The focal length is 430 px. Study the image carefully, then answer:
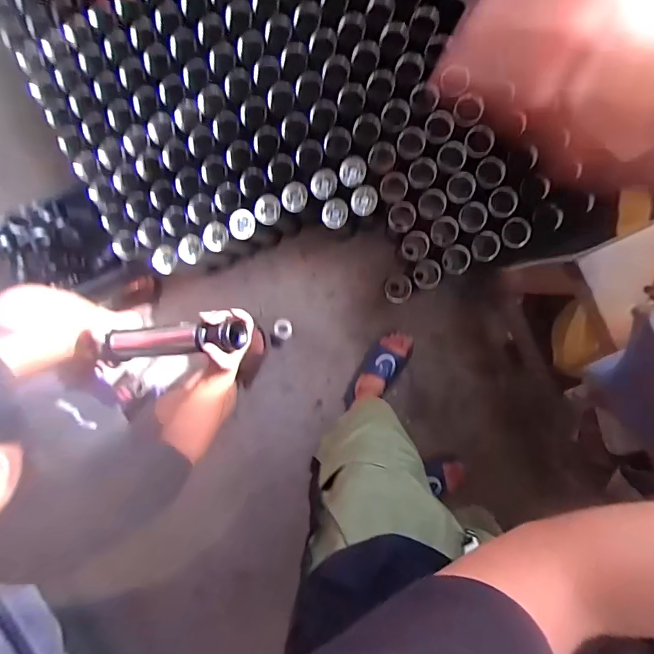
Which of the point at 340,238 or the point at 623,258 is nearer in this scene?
the point at 623,258

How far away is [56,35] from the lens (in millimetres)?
1115

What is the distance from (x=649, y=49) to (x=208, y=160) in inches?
42.04

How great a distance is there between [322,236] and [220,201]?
351 millimetres

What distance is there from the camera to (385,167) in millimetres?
1027

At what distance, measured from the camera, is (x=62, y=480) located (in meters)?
0.822

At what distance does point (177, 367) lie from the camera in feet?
4.704

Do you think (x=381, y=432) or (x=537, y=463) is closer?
(x=381, y=432)

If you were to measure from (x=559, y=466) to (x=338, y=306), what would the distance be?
81.1 centimetres

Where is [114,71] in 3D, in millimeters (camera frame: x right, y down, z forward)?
(-554, -667, 1109)

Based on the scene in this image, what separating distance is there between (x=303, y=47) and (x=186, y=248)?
1.884 ft

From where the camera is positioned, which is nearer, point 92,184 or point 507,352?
point 92,184

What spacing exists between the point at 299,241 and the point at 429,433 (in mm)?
742

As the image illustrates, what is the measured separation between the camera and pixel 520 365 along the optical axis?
1.297 m

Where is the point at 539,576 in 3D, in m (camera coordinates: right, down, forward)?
(0.124, 0.146, 0.248)

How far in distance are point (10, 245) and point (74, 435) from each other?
759 mm

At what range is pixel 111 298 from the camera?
4.564ft

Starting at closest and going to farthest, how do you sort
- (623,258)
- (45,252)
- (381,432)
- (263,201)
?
(623,258)
(381,432)
(263,201)
(45,252)

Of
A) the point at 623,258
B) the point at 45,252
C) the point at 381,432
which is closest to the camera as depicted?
the point at 623,258

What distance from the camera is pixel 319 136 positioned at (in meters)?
1.054

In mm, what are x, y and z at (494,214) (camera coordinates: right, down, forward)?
(400, -269, 1017)

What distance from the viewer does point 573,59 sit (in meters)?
0.164

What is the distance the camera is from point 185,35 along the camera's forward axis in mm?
1077
